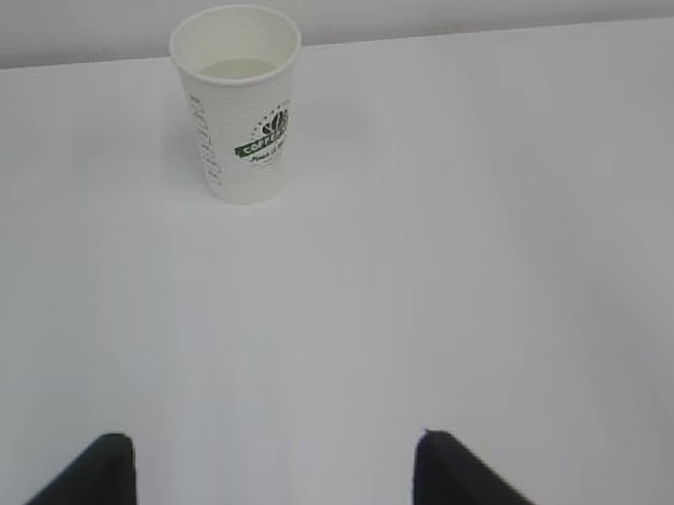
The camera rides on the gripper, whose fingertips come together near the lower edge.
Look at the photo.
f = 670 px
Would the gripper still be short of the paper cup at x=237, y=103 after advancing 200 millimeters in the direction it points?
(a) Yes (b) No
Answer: (a) Yes
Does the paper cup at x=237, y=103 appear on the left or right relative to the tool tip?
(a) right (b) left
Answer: (b) left
